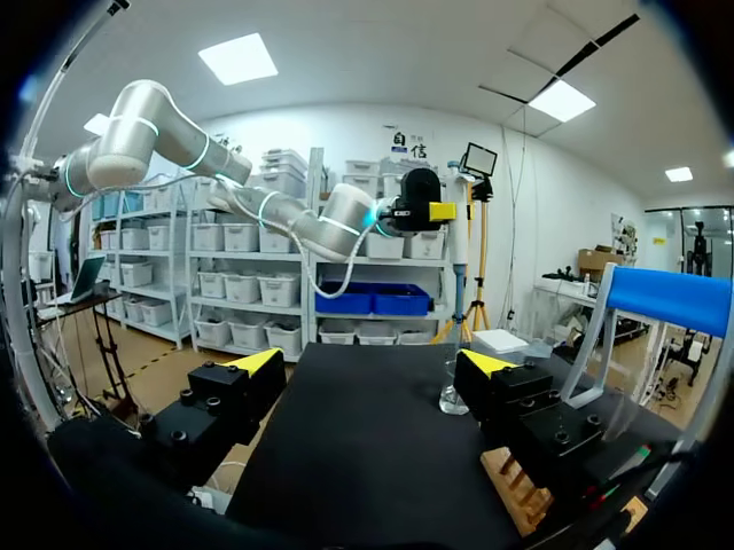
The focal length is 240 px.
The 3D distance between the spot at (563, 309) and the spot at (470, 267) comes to five feet.
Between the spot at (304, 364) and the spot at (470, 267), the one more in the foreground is the spot at (304, 364).
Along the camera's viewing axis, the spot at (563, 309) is eight feet out.
